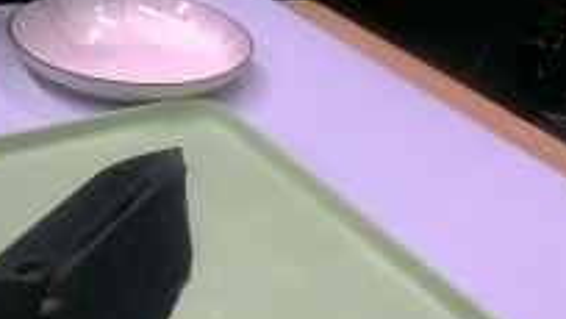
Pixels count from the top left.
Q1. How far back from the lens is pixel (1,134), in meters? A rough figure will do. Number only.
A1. 0.38

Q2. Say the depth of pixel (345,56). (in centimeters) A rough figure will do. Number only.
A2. 61

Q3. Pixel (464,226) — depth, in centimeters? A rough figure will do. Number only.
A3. 40

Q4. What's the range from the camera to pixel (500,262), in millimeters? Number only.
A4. 369

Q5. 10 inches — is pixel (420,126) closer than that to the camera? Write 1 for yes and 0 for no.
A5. 0

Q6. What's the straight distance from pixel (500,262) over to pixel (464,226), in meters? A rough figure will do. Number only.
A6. 0.04

